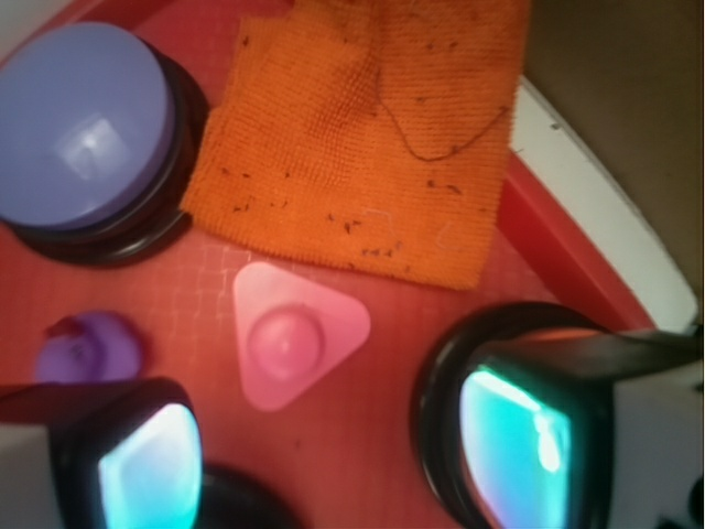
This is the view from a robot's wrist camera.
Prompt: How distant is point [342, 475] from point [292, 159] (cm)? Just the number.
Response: 11.5

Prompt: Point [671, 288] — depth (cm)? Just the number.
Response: 15.8

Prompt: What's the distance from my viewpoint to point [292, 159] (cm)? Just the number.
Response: 12.7

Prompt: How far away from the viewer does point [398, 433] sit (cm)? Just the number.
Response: 13.3

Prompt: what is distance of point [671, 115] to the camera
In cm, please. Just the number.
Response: 12.0

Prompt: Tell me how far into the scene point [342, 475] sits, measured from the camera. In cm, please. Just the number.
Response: 13.0

